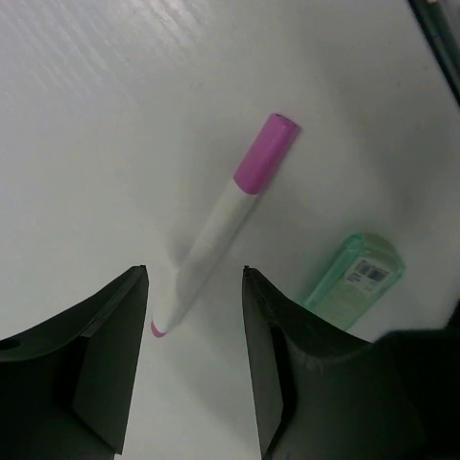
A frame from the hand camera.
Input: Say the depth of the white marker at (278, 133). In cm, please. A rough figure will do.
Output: 14
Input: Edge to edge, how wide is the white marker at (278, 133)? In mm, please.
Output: 14
